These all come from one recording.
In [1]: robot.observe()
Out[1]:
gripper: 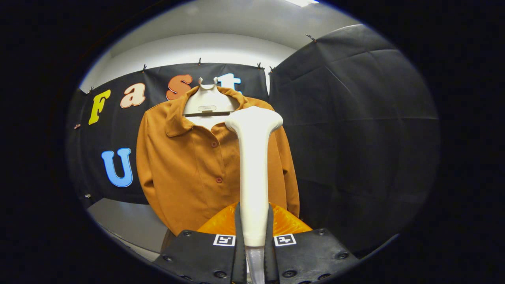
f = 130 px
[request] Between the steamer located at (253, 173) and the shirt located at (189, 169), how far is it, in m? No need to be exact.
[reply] 0.22 m
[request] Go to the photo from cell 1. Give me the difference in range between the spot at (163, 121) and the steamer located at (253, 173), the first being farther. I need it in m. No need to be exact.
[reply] 0.15 m
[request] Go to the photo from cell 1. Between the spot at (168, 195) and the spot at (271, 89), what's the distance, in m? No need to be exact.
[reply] 1.24 m
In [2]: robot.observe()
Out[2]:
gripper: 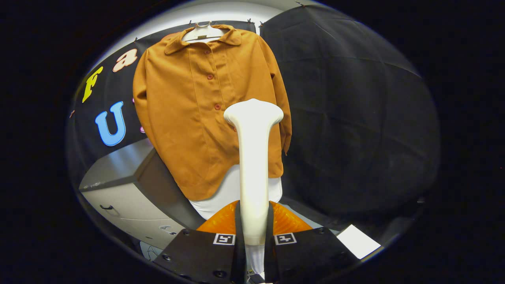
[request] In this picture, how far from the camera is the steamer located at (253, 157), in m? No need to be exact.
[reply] 0.13 m
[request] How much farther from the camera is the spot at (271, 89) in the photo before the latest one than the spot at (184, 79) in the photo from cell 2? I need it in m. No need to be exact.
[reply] 0.89 m
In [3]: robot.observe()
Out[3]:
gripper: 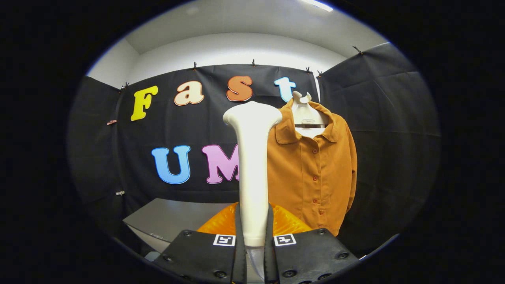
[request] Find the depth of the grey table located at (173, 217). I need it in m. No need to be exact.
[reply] 0.35 m
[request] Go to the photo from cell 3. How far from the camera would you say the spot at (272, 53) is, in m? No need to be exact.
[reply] 0.99 m
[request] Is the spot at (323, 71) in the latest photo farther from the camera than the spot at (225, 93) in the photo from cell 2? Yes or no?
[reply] yes
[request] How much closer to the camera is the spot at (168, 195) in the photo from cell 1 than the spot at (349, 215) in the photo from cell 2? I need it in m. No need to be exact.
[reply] 0.32 m
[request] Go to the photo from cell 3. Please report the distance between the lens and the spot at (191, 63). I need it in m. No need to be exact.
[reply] 0.81 m
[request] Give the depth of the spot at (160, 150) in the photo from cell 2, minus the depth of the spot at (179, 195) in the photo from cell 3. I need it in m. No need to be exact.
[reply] -0.50 m
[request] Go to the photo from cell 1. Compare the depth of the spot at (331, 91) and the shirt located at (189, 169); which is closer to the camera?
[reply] the shirt located at (189, 169)
